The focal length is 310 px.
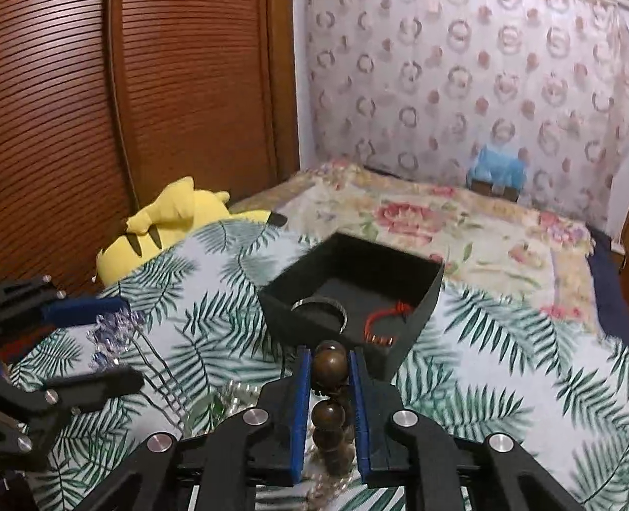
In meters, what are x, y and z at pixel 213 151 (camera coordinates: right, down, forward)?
(-0.396, -0.411, 1.142)

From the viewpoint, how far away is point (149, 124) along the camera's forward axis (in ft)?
2.846

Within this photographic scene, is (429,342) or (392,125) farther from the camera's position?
(392,125)

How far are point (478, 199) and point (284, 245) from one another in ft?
3.635

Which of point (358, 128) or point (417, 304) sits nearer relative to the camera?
point (417, 304)

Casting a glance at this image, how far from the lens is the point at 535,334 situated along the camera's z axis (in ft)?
0.853

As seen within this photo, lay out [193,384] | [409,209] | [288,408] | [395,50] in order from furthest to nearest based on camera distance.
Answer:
1. [395,50]
2. [409,209]
3. [193,384]
4. [288,408]

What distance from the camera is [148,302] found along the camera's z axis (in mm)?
359

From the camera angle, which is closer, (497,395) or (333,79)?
(497,395)

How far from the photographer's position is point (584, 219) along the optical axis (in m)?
1.429

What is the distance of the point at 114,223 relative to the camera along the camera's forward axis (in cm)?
89.0

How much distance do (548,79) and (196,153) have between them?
1.949 meters

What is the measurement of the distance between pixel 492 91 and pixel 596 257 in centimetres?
122.1

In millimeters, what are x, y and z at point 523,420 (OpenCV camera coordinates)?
(171, 133, 188)

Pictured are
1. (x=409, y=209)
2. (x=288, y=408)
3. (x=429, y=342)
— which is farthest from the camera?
(x=409, y=209)

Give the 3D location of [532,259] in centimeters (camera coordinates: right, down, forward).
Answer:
(72.2, -0.1, 85.6)

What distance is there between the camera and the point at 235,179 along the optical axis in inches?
50.58

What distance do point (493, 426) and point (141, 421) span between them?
0.988 ft

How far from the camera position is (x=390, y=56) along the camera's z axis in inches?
68.24

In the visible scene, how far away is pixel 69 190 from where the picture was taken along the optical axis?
713mm

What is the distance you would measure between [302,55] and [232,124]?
1.326 m

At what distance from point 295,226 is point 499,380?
891mm

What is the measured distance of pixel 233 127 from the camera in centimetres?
119.1
